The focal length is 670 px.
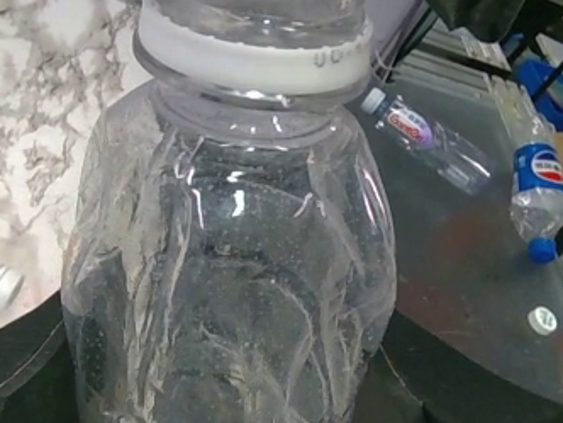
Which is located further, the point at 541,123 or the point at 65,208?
the point at 541,123

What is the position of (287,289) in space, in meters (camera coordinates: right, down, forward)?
(0.001, 0.010, 0.087)

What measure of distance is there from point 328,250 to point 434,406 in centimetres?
2.6

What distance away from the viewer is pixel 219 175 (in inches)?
3.29

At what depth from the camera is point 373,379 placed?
85mm

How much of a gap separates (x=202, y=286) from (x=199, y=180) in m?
0.013

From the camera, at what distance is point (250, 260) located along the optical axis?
0.084 metres

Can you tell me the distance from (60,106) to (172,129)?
2.035ft

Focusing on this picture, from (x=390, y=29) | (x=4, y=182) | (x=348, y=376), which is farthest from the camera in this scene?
(x=390, y=29)

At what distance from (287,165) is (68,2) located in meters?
0.758

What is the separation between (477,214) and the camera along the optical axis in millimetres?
854

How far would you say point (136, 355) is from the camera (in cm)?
8.9

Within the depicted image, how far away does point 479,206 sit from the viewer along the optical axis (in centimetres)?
86.9

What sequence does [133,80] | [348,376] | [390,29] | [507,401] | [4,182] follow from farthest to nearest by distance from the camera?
[390,29], [133,80], [4,182], [348,376], [507,401]

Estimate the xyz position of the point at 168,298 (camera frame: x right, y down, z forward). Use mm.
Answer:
(-15, 11, 85)

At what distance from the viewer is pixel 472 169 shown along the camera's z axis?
0.876m

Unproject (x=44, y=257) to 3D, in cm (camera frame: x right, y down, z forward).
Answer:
(-20.0, 3.9, 55.5)

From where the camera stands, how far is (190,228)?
0.274ft

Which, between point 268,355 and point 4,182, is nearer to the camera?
point 268,355

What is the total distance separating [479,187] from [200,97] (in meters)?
0.849

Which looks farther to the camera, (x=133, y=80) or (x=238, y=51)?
(x=133, y=80)

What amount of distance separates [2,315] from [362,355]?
480 mm

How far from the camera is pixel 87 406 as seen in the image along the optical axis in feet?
0.326
